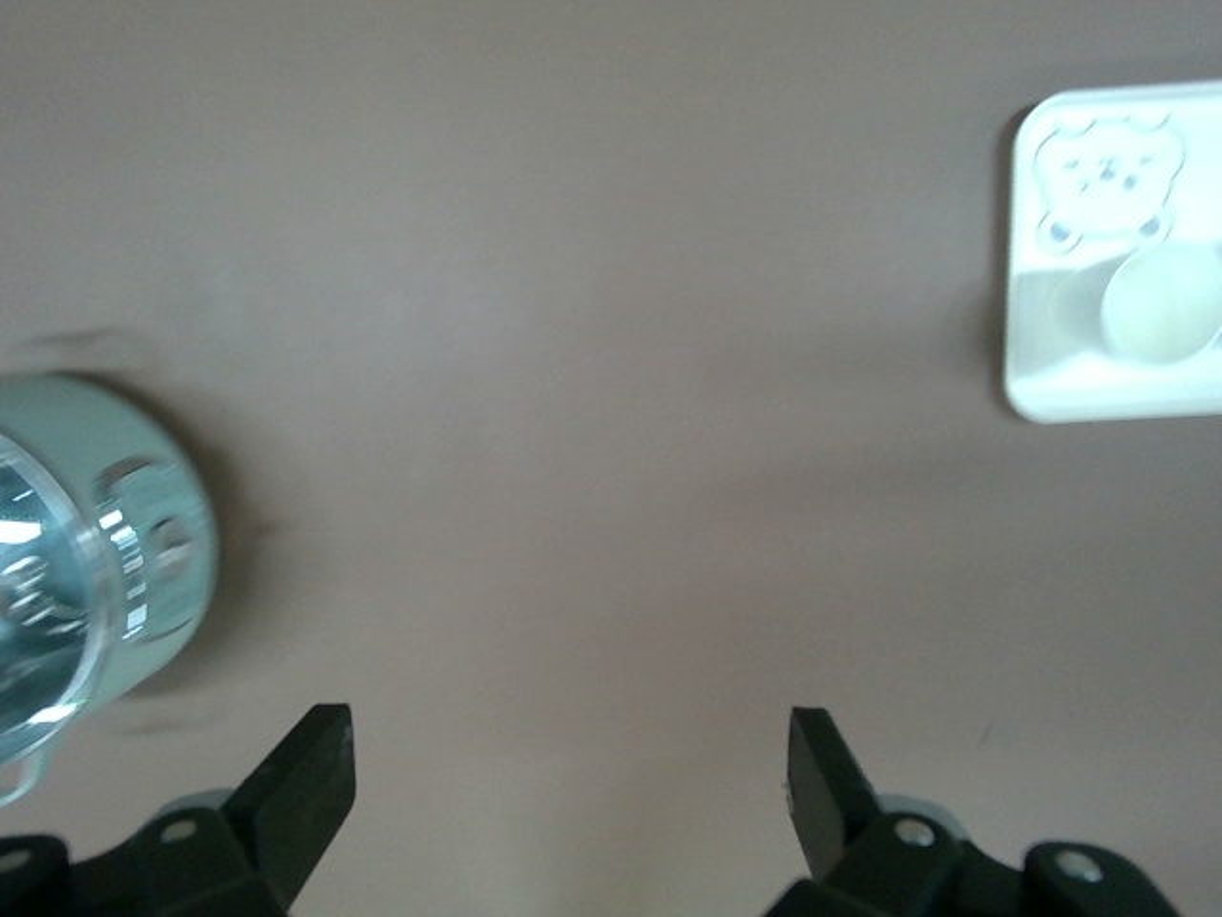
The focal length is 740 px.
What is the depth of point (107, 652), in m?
0.46
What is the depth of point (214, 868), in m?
0.10
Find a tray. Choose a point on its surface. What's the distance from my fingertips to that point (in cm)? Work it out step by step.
Where the fingertips would meet: pixel (570, 746), depth ~ 16.4 cm
Tray: pixel (1068, 373), depth ~ 53.1 cm
Ahead = object depth - fingertip depth = 53.1 - 16.4 = 36.7 cm
Right of the fingertips ~ 33.6 cm
Down from the fingertips ~ -13.0 cm
Straight-line distance = sqrt(ahead**2 + right**2 + down**2) = sqrt(36.7**2 + 33.6**2 + (-13.0)**2) = 51.4 cm
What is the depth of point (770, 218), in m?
0.52
